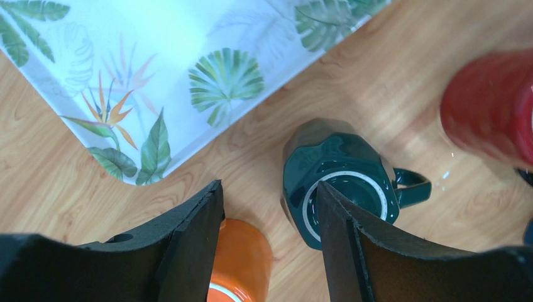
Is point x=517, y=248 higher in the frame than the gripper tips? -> no
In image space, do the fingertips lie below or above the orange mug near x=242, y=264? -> above
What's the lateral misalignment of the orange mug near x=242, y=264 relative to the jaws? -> left: 2.2 cm
